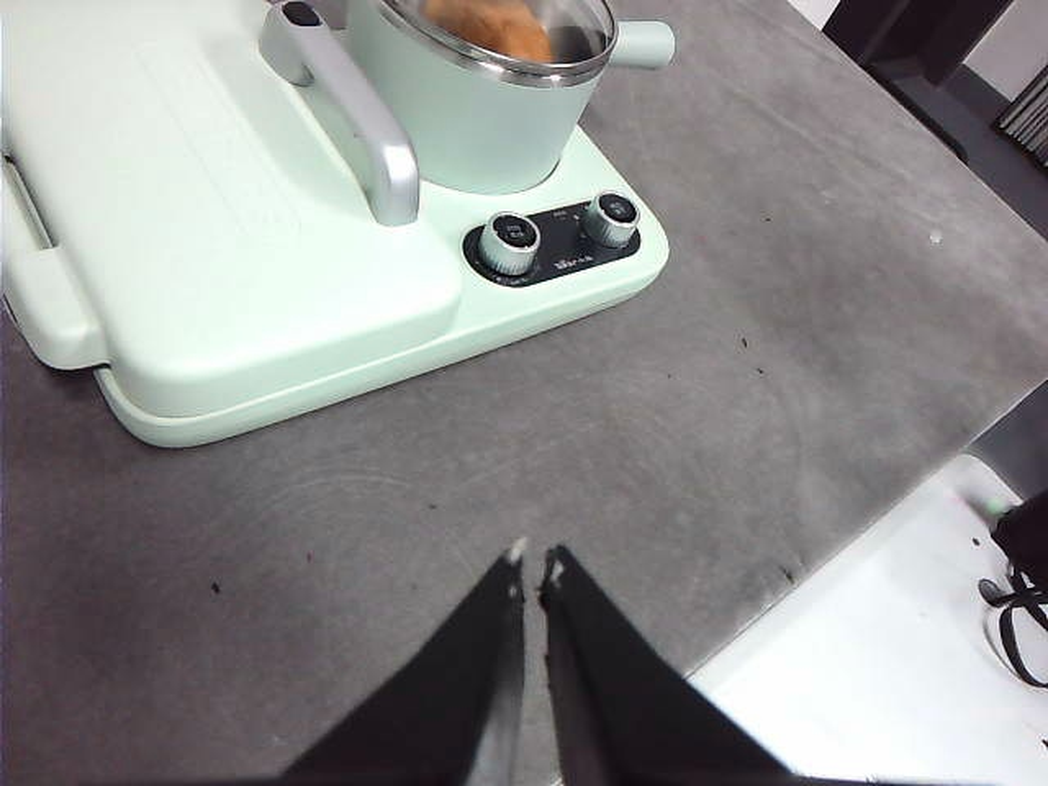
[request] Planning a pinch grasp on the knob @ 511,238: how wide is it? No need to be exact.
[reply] 0.03 m
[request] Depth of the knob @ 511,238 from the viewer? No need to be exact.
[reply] 0.42 m
